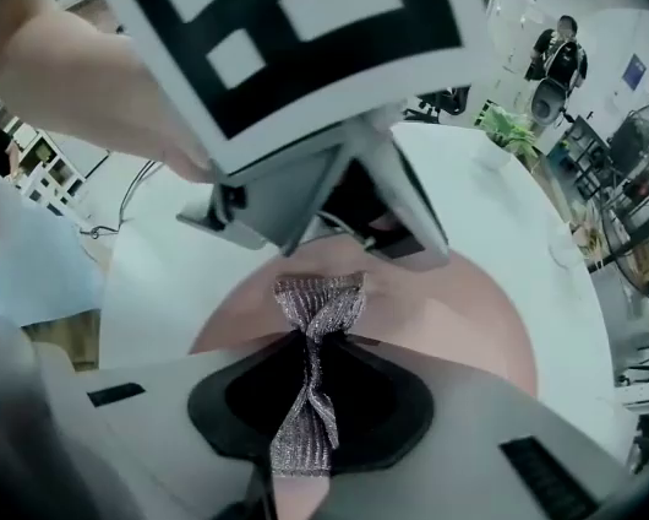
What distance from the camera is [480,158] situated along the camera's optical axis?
0.224 metres

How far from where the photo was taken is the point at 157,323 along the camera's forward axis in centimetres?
11.9

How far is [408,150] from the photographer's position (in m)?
0.224

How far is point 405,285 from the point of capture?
13.9 centimetres

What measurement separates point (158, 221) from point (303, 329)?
19.7 centimetres

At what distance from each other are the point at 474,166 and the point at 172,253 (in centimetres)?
41.5

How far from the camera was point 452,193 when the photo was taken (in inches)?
7.68

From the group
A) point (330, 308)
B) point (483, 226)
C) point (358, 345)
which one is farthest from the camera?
point (483, 226)

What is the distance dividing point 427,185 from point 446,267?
0.120 meters

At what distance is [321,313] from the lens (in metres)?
0.093

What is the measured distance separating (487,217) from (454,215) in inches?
2.18

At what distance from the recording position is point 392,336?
13.1cm

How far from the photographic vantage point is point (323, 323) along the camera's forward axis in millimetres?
91

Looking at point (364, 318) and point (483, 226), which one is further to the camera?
point (483, 226)

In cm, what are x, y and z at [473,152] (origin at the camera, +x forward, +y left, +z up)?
(23.7, -26.1, 17.8)

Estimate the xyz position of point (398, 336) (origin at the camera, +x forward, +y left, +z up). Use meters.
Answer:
(0.131, -0.056, -0.058)

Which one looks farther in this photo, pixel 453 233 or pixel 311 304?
pixel 453 233

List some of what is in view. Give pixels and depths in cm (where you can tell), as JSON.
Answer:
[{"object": "pink plate", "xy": [462, 324], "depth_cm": 13.2}, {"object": "silvery mesh scrubber", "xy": [309, 386]}]
